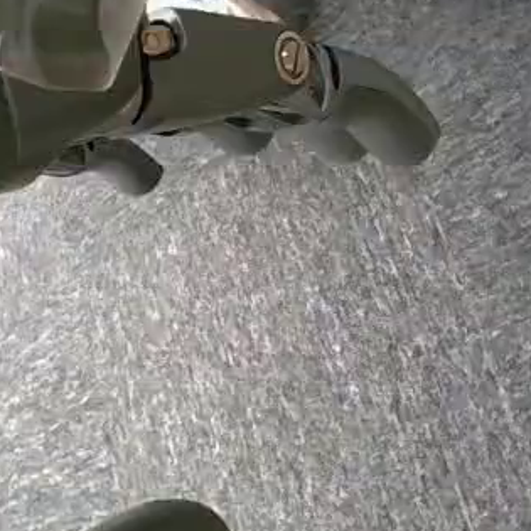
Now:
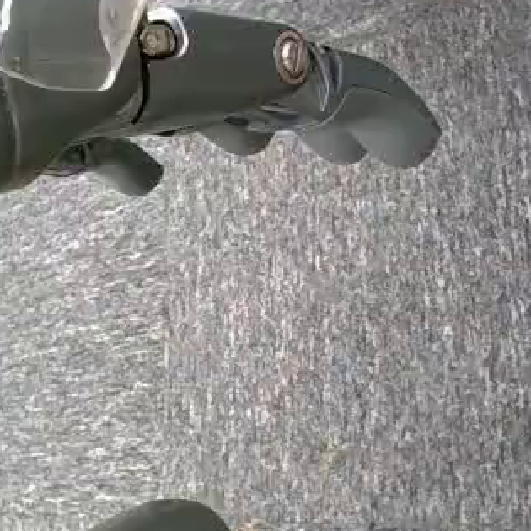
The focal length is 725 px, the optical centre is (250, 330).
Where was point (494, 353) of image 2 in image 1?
[396, 397]
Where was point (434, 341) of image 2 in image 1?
[344, 401]
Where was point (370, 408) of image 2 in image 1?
[304, 477]
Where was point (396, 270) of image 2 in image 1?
[298, 348]
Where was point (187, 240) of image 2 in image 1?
[115, 368]
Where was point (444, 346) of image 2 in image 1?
[353, 403]
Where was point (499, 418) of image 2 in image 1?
[415, 454]
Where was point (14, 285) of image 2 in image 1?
out of view
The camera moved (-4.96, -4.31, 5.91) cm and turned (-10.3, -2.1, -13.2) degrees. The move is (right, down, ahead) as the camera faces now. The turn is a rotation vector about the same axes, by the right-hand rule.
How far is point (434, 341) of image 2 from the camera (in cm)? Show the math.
In image 1: (344, 401)
Lens distortion: small
With the camera's turn undone = (344, 401) rotated by (10.3, 2.1, 13.2) degrees = (367, 294)
Shift in x = 367 - 434 = -67 px
Pixels from centre = 367 - 250 = 117 px
Depth = (focal length · move right - pixels from centre · move ahead) / shift = (725 · (-4.96) - 117 · 5.91) / (-67) = (-3596 - 691.47) / (-67) = -4287.47 / (-67) = 64.0 cm
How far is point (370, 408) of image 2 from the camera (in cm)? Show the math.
In image 1: (304, 477)
Lens distortion: small
With the camera's turn undone = (304, 477) rotated by (10.3, 2.1, 13.2) degrees = (310, 357)
Shift in x = 310 - 370 = -60 px
Pixels from centre = 310 - 250 = 60 px
Depth = (focal length · move right - pixels from centre · move ahead) / shift = (725 · (-4.96) - 60 · 5.91) / (-60) = (-3596 - 354.6) / (-60) = -3950.6 / (-60) = 65.8 cm
